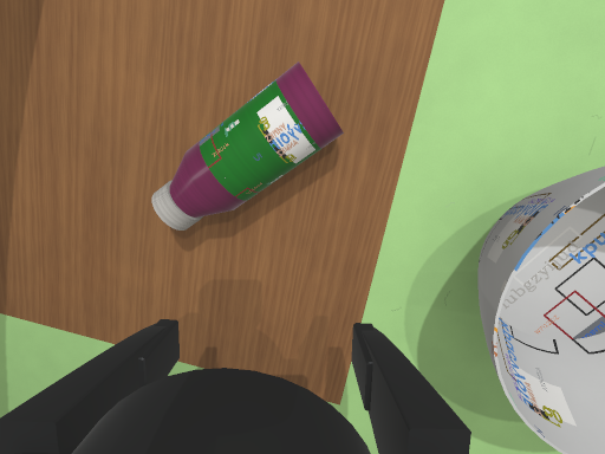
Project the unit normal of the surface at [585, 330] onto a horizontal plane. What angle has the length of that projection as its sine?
1°

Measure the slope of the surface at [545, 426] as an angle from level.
81°

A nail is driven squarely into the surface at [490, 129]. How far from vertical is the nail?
0°

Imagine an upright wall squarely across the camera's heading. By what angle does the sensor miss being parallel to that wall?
74°

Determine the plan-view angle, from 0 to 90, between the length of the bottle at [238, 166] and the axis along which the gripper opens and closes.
35°

